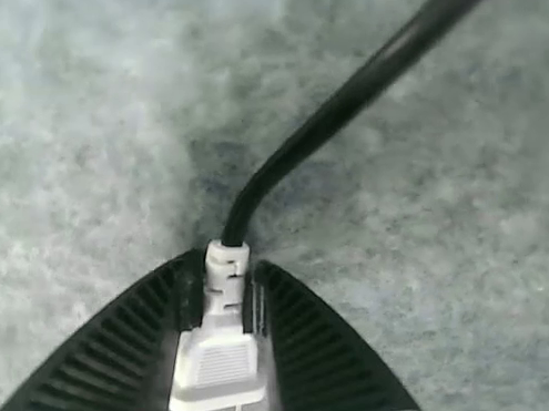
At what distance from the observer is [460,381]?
13.8cm

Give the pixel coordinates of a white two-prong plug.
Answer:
(215,360)

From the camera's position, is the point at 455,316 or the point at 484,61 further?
the point at 455,316

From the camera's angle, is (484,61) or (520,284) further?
(520,284)

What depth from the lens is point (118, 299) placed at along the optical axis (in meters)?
0.102

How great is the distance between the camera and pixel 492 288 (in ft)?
0.402

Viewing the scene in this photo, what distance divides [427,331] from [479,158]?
0.157ft

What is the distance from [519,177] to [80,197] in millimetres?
95

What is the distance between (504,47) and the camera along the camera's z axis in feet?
0.310

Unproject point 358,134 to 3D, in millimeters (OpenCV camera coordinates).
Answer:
(17, -15, 103)

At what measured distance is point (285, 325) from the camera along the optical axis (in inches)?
4.01

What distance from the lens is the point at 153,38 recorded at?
93 millimetres

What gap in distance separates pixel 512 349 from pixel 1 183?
0.130 m

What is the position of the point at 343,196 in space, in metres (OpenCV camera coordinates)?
(0.015, -0.002, 0.110)

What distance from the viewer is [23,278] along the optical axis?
0.120 m

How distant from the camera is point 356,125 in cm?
10.2

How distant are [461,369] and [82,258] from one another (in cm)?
10.1
